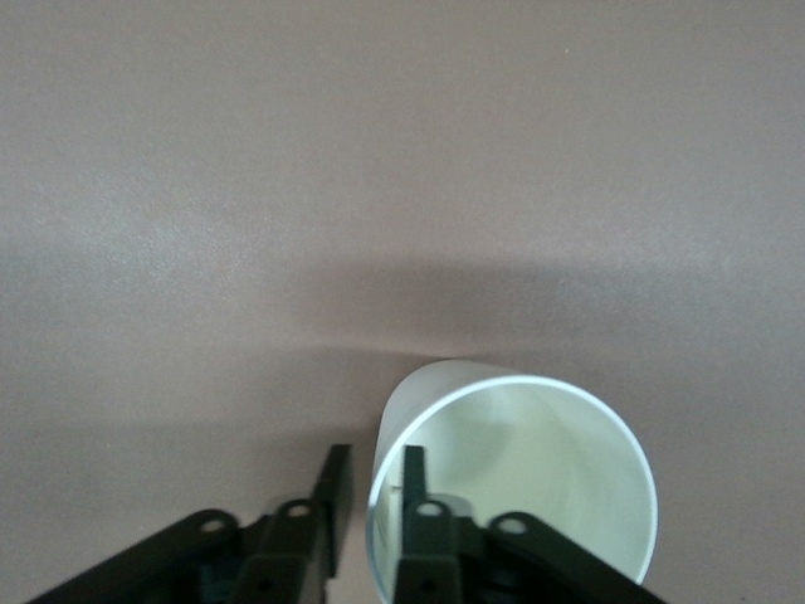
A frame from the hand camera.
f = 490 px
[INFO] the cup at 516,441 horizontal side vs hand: right
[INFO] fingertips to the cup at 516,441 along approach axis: 0.036 metres
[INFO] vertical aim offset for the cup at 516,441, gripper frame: up: 0.004 metres
